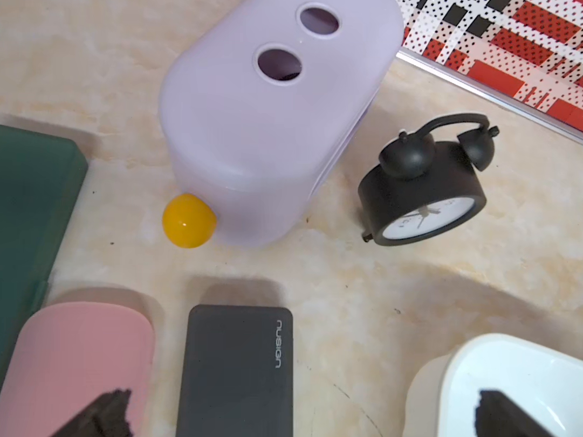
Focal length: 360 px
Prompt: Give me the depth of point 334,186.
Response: approx. 31.9 centimeters

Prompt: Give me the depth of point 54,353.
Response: approx. 22.7 centimeters

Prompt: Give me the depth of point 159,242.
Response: approx. 26.9 centimeters

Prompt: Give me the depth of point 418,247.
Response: approx. 31.7 centimeters

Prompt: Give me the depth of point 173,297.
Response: approx. 25.9 centimeters

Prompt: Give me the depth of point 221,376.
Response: approx. 22.6 centimeters

